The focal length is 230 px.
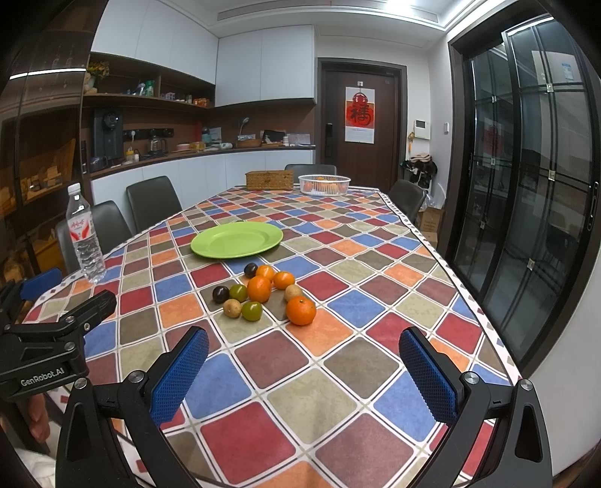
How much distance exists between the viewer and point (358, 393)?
0.671ft

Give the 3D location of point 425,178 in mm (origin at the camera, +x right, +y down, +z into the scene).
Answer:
(1202, -795, 1977)

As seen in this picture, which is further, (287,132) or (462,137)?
(287,132)

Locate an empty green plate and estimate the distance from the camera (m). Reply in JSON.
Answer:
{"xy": [236, 239], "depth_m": 0.557}

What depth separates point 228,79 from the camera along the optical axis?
1729mm

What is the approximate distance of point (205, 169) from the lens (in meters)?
1.765

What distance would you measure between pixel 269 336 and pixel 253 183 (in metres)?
1.059

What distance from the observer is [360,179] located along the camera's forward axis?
8.273 ft

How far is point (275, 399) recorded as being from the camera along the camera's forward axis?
0.199 m

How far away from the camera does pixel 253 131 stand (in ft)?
7.271

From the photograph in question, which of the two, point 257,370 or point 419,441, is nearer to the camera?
point 419,441

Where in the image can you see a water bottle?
[85, 234]

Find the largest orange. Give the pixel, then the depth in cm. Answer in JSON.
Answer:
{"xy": [301, 310], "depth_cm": 29.0}

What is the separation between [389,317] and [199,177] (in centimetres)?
186.7

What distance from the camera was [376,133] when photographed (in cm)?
225.7

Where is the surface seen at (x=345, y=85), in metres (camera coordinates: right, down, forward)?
(0.467, -1.947, 2.041)

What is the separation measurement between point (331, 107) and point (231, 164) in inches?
50.42

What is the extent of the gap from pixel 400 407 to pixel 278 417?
122mm

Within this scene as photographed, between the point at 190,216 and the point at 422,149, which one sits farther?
the point at 422,149

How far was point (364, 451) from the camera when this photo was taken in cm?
14.6
